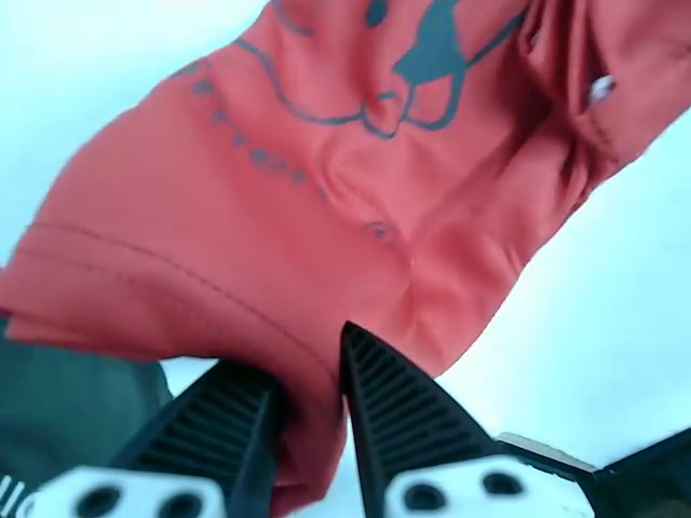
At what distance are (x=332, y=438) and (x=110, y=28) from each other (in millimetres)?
150

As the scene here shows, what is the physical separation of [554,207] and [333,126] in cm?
8.9

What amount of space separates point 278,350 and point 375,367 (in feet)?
0.073

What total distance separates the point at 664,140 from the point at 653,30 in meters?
0.041

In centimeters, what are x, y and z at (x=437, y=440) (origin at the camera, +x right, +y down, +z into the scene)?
(1.8, 3.2, 8.4)

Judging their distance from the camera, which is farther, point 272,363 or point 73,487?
point 272,363

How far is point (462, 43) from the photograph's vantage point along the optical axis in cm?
16.9

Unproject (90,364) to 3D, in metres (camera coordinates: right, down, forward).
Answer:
(-0.100, 0.045, 0.201)

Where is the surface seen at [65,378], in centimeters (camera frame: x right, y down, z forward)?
(-10.7, 5.0, 19.7)

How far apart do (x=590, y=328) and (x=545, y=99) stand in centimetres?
10.7

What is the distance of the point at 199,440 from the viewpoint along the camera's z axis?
0.086m

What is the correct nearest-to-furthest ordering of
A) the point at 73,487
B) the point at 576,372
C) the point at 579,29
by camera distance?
the point at 73,487
the point at 579,29
the point at 576,372

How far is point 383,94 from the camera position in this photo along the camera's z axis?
0.563 feet

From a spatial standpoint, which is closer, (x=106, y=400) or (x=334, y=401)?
(x=334, y=401)

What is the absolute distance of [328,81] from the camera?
0.168 metres

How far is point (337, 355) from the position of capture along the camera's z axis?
0.121 m

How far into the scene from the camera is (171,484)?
72 mm

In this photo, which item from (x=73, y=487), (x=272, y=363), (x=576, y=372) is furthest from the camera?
(x=576, y=372)

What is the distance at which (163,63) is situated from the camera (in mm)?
171

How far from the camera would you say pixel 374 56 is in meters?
0.166

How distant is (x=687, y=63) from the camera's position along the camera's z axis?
0.544 ft

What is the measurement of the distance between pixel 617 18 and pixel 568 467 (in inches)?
8.39

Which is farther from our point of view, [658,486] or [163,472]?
[658,486]
